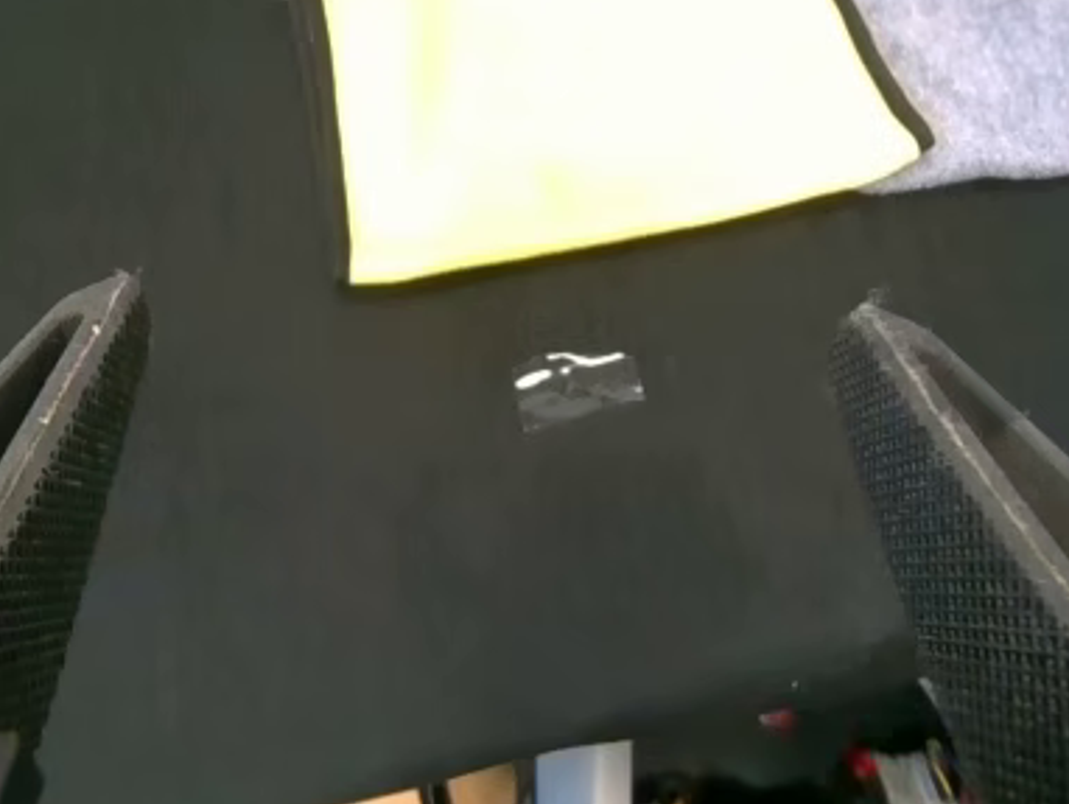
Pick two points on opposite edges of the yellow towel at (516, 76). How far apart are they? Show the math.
Physical size ≈ 28.3 cm
Edges: (335, 98), (849, 37)
Apparent size = √((849 - 335)² + (98 - 37)²) = 518 px
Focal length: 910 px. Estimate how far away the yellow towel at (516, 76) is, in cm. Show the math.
Distance from the camera = focal length · physical size / apparent size = 910 · 28.3 / 518 = 49.7 cm
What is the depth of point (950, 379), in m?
0.102
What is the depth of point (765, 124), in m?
0.472
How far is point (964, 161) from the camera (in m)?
0.465
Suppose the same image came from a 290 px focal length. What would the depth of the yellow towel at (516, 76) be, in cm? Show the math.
Distance from the camera = focal length · physical size / apparent size = 290 · 28.3 / 518 = 15.8 cm
